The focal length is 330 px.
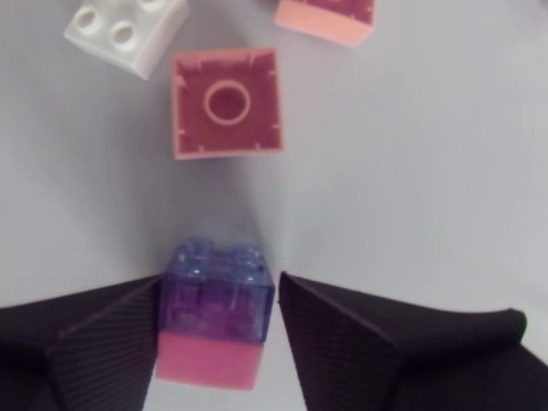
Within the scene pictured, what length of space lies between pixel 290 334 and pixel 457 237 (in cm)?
8.3

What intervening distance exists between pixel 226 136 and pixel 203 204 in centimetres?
3.0

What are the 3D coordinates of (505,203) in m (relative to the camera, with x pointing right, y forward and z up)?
(0.115, 0.130, 0.000)

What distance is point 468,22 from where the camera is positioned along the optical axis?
0.118 m

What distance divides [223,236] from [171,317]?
3.4cm

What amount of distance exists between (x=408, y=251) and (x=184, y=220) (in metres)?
0.089

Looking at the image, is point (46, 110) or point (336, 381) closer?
point (336, 381)

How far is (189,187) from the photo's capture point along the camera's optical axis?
0.111 m

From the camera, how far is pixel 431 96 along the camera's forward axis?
0.390 feet

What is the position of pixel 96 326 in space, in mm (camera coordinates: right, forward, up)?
(-38, 60, -27)

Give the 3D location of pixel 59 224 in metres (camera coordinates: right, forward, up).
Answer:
(-0.082, 0.106, -0.008)

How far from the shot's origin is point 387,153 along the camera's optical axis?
0.119 m

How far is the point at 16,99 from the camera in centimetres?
9.7

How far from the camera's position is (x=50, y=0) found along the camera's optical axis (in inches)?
3.66

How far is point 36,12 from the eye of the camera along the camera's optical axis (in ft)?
0.304

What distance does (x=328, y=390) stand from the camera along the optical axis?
82 mm

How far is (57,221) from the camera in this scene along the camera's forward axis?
10.6cm

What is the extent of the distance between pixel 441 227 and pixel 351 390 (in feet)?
0.278

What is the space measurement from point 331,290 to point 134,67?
0.306ft

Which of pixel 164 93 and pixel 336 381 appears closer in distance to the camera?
pixel 336 381

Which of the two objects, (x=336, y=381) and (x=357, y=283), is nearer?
(x=336, y=381)
